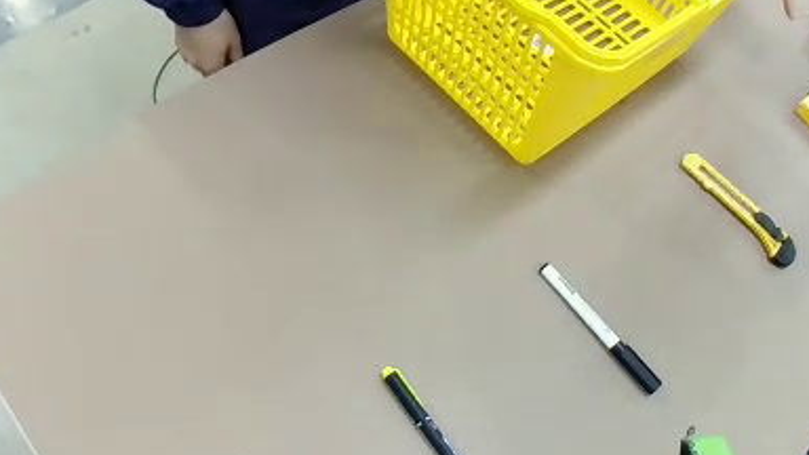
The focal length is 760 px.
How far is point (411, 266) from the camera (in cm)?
60.0
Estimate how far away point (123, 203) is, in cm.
58.0
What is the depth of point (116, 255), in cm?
55.8
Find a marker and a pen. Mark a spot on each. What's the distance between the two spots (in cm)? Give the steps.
Marker: pixel (622, 352), depth ≈ 58.8 cm
Pen: pixel (399, 384), depth ≈ 54.3 cm
Gap across the image ≈ 17.7 cm
Depth gap = 58.8 - 54.3 = 4.5 cm
Total distance = sqrt(gap across the image^2 + depth gap^2) = sqrt(17.7^2 + 4.5^2) = 18.3 cm
